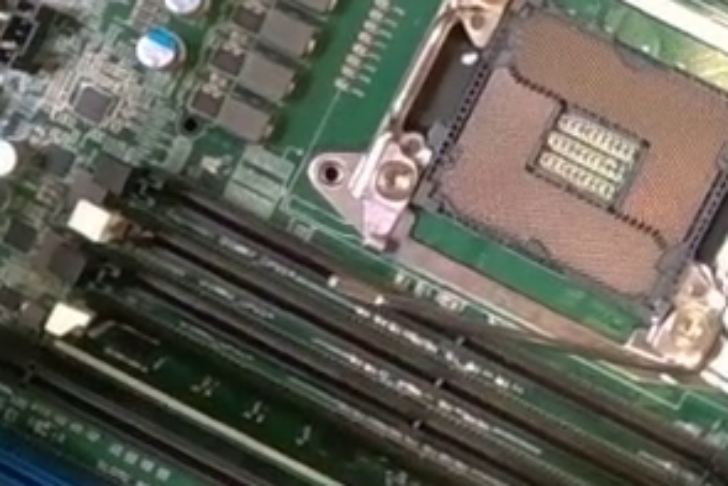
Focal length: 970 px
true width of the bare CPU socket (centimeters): 6
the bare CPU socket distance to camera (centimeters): 21
